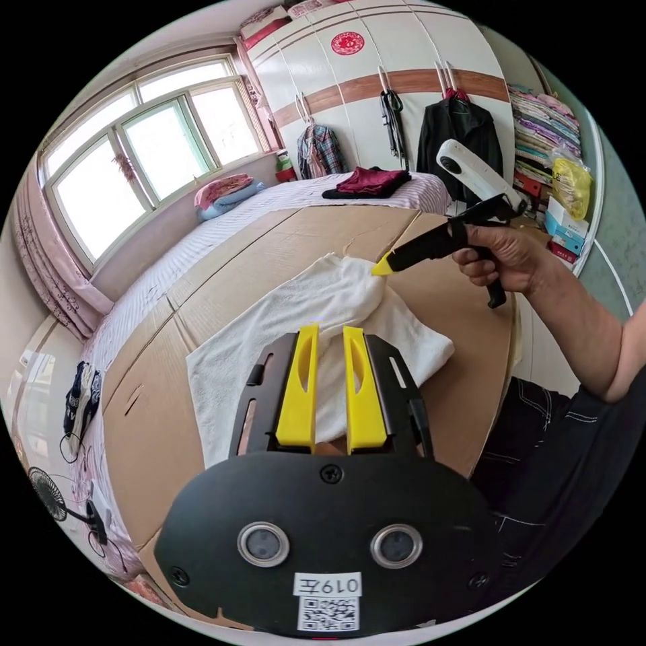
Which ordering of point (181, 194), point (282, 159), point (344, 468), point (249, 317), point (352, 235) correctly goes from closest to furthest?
point (344, 468)
point (249, 317)
point (352, 235)
point (181, 194)
point (282, 159)

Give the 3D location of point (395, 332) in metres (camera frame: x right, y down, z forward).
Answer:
(0.104, 0.007, 0.272)

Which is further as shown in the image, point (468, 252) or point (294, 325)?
point (294, 325)

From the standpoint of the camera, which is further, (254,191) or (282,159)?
(282,159)

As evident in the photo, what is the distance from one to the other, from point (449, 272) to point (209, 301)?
0.627 meters

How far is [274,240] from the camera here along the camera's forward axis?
63.8cm

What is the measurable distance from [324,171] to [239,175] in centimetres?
99.7

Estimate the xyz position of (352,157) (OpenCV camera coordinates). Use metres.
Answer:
(0.317, -1.974, 1.669)

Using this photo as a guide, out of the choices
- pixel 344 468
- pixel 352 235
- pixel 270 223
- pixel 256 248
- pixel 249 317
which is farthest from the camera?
pixel 270 223

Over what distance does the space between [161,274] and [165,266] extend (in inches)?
5.99

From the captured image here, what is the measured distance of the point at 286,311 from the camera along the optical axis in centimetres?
34.8

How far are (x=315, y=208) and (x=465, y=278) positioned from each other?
0.706 metres

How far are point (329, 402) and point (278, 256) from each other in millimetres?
464

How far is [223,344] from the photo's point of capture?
13.05 inches

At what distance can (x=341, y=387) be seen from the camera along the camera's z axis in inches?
9.03

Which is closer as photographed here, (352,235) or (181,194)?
(352,235)

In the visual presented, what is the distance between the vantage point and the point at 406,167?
1449 millimetres

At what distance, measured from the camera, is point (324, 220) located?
25.24 inches

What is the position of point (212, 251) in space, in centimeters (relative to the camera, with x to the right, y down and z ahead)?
(-56.3, -38.2, 81.1)

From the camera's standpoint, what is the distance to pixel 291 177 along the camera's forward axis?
2.331 meters

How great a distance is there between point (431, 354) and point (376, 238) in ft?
1.203

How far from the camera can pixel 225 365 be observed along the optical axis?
302mm

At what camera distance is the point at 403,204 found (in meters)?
0.614
